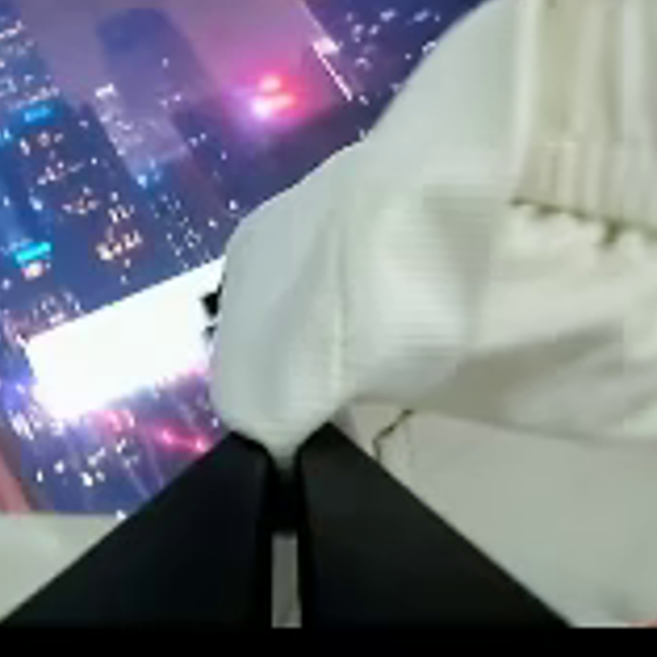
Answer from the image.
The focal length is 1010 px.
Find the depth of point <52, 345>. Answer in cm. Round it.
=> Around 58cm
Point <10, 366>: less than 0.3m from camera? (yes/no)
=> No
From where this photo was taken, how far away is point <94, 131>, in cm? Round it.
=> Around 64cm
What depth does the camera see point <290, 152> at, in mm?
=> Around 651mm
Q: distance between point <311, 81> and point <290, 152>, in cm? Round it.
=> Around 6cm
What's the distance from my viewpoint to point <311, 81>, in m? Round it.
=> Around 0.68m
